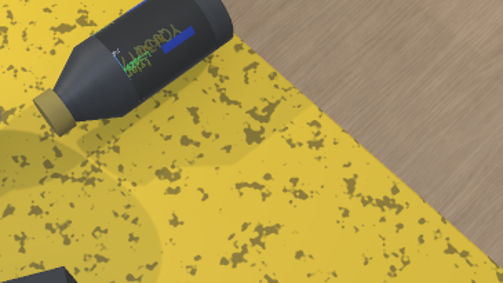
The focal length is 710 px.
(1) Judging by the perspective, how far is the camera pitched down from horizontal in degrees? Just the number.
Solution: 67
